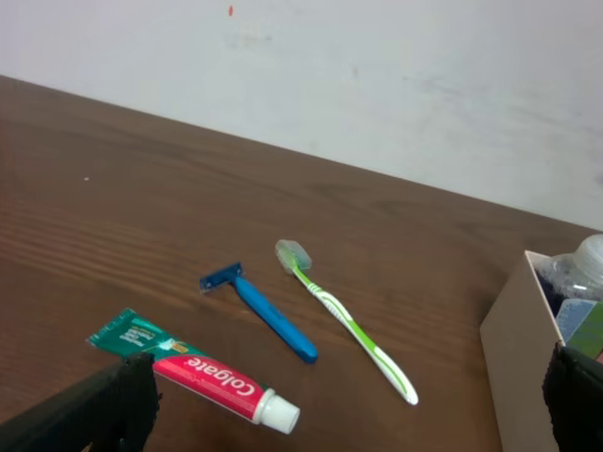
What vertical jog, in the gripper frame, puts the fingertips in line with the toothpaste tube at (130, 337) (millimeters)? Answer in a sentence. The up/down move of the end effector in its own frame that lines it up with the toothpaste tube at (130, 337) is 115 millimeters down.
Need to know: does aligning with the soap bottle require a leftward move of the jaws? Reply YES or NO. NO
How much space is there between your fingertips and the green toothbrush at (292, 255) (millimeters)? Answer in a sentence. The gap from the gripper tips to the green toothbrush is around 293 millimeters.
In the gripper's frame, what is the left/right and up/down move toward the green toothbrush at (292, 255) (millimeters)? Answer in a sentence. The alignment correction needed for the green toothbrush at (292, 255) in the end effector's frame is 49 millimeters left and 121 millimeters down.
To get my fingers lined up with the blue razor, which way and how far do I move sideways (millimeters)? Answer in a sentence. I need to move sideways to line up with the blue razor, and the move is 96 millimeters left.
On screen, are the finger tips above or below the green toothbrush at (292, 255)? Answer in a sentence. The finger tips appear below the green toothbrush at (292, 255) in the frame.
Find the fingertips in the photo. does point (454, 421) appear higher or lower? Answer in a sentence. In the photo, point (454, 421) appears lower than the fingertips.
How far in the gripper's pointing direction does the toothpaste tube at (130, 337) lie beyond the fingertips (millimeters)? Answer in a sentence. Along where the gripper points, the separation between its tips and the toothpaste tube is 141 millimeters.
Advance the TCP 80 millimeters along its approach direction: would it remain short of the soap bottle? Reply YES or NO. YES
